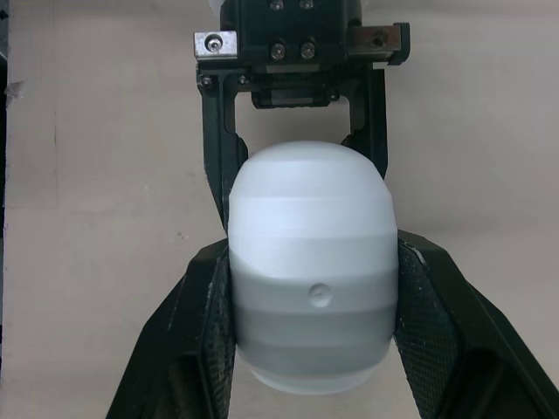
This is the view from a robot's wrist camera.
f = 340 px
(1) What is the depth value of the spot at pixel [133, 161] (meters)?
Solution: approx. 0.200 m
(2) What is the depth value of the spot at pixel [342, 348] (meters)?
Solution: approx. 0.075 m
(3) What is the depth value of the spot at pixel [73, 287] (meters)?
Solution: approx. 0.197 m
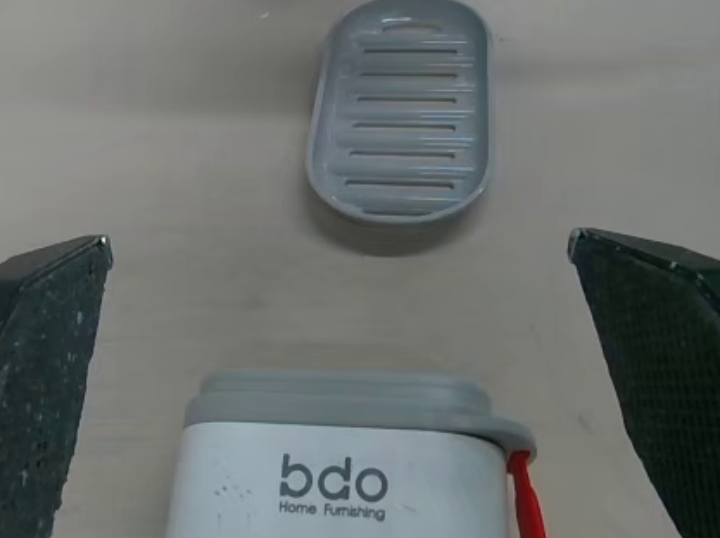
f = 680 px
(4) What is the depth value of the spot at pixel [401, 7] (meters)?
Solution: approx. 0.247 m
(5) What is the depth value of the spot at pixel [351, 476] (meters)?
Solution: approx. 0.124 m
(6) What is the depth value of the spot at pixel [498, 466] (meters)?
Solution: approx. 0.130 m
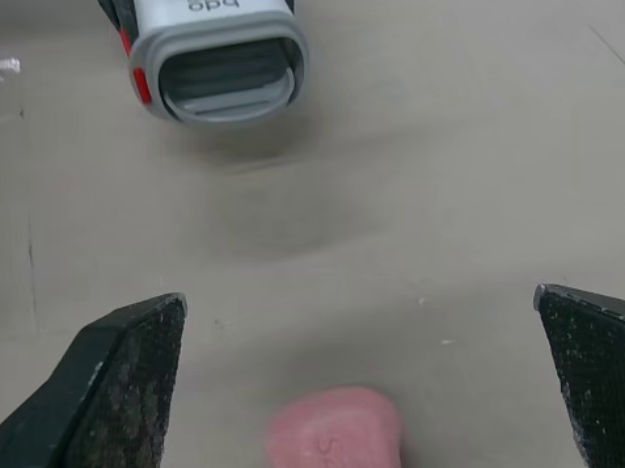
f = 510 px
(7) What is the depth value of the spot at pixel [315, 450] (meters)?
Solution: approx. 0.157 m
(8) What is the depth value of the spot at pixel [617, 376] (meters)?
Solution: approx. 0.073 m
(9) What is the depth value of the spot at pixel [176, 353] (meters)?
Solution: approx. 0.094 m
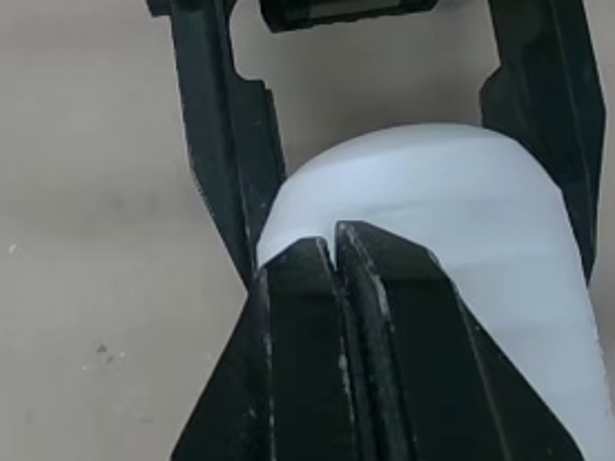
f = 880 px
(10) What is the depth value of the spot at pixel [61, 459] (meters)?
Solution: approx. 0.201 m
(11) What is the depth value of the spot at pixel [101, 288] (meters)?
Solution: approx. 0.207 m
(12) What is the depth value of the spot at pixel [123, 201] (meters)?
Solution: approx. 0.211 m
